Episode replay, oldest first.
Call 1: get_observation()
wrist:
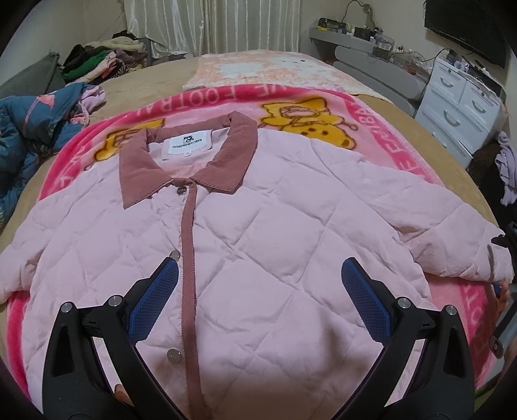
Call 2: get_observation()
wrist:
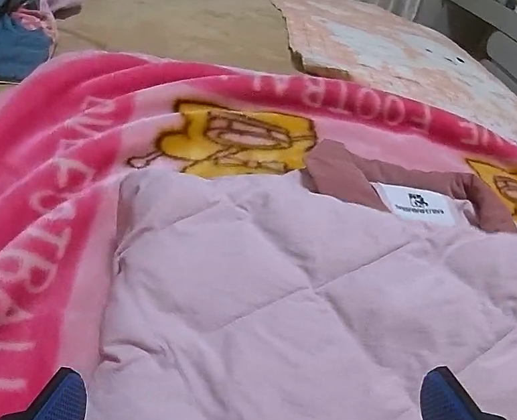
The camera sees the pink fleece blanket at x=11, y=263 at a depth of 242 mm.
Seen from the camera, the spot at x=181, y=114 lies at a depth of 426 mm.
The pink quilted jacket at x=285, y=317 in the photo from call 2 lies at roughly 192 mm from the camera.
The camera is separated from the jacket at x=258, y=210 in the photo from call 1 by 220 mm.
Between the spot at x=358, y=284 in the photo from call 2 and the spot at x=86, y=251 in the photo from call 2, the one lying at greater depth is the spot at x=86, y=251 in the photo from call 2.
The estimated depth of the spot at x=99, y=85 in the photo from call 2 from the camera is 435 mm.
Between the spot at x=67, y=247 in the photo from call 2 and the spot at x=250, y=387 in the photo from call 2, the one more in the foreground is the spot at x=250, y=387 in the photo from call 2.
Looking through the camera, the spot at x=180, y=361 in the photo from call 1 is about 119 mm away.
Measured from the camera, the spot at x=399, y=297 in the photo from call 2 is 206 mm away.
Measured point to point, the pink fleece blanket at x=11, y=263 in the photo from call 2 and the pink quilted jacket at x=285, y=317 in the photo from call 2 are 188 mm apart.
